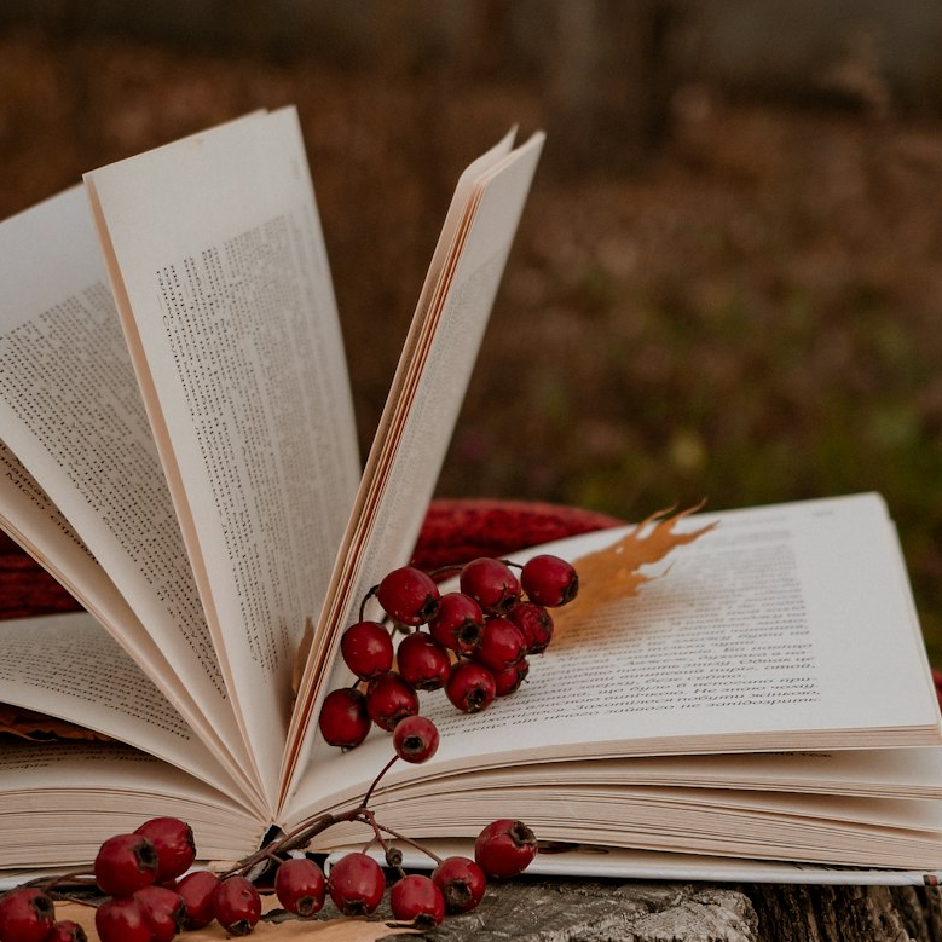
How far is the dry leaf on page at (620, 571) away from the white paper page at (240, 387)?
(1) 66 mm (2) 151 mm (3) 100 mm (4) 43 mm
3
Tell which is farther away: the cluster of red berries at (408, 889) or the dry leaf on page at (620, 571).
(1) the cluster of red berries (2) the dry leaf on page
2
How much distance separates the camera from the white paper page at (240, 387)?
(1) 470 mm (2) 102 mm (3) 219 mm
1
